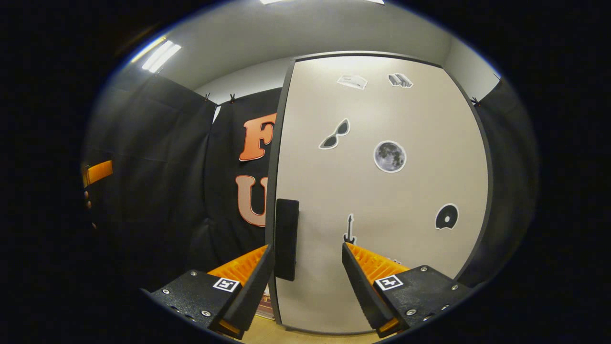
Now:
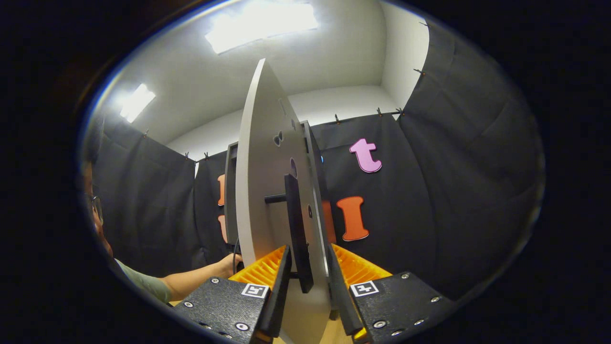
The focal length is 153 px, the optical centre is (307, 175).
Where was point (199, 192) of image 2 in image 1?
[215, 141]
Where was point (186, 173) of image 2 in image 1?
[202, 117]
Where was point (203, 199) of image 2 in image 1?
[218, 152]
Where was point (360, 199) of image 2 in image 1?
hidden
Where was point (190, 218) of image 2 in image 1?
[199, 172]
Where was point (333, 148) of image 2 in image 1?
hidden
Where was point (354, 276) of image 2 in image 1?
on the gripper
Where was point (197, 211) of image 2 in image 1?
[208, 165]
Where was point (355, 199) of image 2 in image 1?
hidden
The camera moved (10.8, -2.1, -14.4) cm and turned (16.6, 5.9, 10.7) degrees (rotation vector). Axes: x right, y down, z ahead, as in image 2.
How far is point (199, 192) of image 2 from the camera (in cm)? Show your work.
Same point in image 1: (215, 141)
Lens distortion: too large to triangulate
Depth ≈ 89.1 cm
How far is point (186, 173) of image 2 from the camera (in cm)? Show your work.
Same point in image 1: (202, 117)
Lens distortion: too large to triangulate
Depth ≈ 96.6 cm
